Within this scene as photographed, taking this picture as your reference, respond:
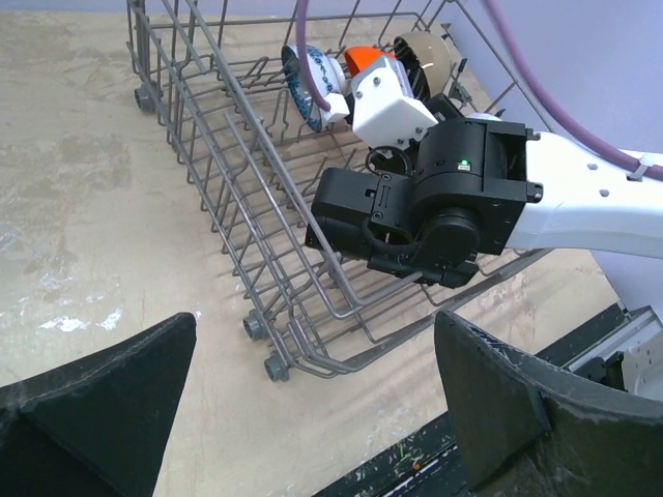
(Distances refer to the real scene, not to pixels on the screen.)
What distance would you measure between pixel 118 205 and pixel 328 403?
338 millimetres

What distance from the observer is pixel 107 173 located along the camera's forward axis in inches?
18.99

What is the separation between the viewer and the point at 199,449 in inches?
15.77

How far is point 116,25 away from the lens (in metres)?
0.576

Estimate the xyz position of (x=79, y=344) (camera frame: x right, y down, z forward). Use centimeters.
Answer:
(-25.8, 9.3, 40.0)

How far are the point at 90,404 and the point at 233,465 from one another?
37.5 centimetres

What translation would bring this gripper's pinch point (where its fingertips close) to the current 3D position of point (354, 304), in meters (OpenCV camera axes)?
(0.021, 0.011, 0.129)

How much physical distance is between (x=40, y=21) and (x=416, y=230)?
0.600 metres

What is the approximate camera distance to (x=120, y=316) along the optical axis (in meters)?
0.424

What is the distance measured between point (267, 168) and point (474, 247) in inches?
14.67

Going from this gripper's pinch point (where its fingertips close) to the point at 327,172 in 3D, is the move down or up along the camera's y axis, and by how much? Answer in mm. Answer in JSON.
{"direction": "up", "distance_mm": 84}

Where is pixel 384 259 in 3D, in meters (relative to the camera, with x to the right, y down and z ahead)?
(0.037, 0.006, 0.310)

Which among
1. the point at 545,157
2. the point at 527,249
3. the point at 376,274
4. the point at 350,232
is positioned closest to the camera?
the point at 545,157

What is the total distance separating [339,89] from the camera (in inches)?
20.27

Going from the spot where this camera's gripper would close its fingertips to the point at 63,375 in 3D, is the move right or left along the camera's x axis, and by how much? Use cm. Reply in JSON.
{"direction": "left", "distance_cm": 5.1}

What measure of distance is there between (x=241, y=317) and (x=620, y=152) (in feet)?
1.274

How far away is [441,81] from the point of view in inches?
24.31

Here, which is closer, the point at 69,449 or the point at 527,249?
the point at 69,449

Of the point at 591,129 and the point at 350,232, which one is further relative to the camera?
the point at 591,129

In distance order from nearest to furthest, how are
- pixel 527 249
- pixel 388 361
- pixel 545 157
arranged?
pixel 545 157 → pixel 527 249 → pixel 388 361

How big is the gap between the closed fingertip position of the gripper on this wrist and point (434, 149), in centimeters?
16.0

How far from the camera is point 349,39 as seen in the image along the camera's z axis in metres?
0.753

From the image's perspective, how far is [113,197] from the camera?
0.473 meters

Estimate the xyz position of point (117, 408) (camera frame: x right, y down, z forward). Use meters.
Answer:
(-0.051, 0.037, 0.093)

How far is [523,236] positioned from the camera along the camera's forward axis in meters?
0.257

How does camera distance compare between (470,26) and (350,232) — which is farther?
(470,26)

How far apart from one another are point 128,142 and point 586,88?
30.26 inches
